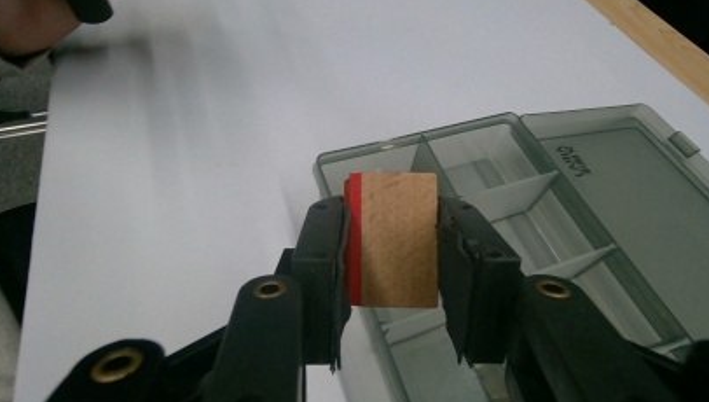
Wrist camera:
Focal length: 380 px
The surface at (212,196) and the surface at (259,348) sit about 200 mm from each other.
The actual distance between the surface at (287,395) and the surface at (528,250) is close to 215 mm.
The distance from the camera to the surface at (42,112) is 1096 mm.
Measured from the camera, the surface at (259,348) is 54 mm away.
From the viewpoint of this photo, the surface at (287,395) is 47 mm away.
